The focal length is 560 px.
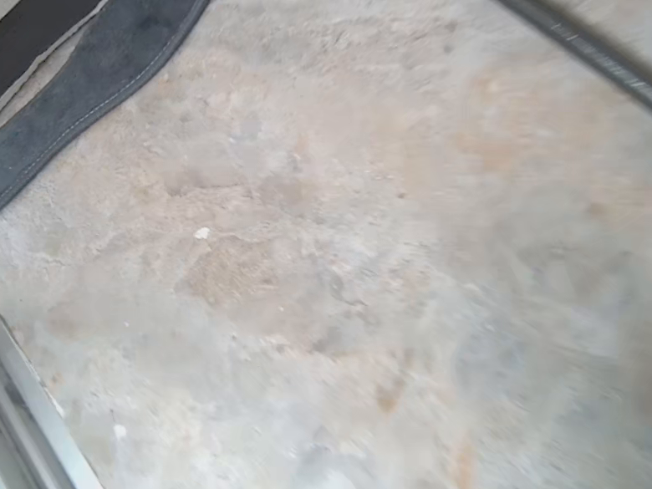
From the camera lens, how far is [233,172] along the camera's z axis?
13.27 inches

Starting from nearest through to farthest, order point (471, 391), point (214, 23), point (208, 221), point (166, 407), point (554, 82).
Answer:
1. point (471, 391)
2. point (554, 82)
3. point (166, 407)
4. point (208, 221)
5. point (214, 23)

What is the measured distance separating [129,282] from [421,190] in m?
0.18

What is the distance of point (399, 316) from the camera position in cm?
28.0

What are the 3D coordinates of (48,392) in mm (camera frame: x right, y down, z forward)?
(-170, 83, 339)

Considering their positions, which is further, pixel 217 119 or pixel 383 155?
pixel 217 119

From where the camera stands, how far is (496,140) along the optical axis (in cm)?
28.8

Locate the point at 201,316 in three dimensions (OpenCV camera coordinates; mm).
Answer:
(-71, 37, 317)

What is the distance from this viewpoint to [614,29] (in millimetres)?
282

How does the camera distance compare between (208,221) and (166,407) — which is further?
(208,221)

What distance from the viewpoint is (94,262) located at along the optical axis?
35.5 centimetres

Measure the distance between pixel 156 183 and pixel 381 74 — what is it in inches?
6.10

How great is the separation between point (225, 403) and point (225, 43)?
21.6cm

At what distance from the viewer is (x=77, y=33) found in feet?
1.39

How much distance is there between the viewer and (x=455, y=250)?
0.28 metres

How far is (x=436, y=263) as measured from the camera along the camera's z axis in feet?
0.92

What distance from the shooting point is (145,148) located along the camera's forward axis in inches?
14.45

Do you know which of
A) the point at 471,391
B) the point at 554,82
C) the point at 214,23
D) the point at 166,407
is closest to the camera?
the point at 471,391

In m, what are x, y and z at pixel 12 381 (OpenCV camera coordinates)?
(-0.199, 0.080, 0.351)

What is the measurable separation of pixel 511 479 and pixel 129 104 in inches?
12.39

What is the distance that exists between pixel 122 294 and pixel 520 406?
22.9 cm

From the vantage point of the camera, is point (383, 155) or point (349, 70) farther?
point (349, 70)

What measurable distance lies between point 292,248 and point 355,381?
0.07 meters
